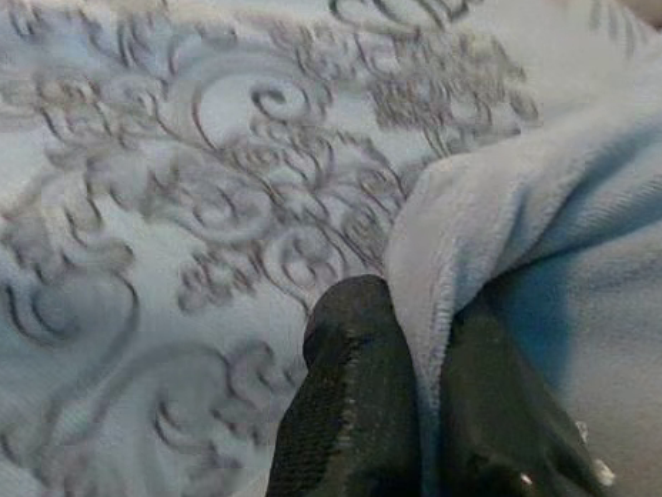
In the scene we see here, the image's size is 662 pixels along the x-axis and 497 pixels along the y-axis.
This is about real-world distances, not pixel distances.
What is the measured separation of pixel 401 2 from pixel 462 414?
348mm

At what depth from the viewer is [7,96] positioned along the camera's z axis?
0.218 metres

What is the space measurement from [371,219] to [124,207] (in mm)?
93

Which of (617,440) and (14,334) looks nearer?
(617,440)

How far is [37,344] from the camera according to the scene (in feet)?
0.562

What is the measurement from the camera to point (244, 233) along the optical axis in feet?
0.703

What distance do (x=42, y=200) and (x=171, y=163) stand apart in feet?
0.154

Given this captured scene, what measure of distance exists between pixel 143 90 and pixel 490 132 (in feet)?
0.560

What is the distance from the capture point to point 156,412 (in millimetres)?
171

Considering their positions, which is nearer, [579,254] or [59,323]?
[579,254]

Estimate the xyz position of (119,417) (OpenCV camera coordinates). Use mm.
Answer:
(-59, 48, 167)

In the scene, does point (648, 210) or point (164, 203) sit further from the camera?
point (164, 203)

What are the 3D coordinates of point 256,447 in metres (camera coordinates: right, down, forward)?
(-0.022, 0.060, 0.175)

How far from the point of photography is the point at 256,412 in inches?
7.11

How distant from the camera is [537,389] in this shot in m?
0.065

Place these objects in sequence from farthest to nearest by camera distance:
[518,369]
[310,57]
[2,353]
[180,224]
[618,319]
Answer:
[310,57] > [180,224] > [2,353] > [618,319] > [518,369]

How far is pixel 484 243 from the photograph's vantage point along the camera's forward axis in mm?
82

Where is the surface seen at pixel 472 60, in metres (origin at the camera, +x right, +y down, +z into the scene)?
(0.084, -0.111, 0.345)

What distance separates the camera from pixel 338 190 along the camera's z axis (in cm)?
24.2

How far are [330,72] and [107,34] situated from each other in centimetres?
10.0

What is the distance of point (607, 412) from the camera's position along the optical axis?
3.32 inches

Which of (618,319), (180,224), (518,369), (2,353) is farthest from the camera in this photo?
(180,224)

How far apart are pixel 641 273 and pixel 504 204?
25 millimetres
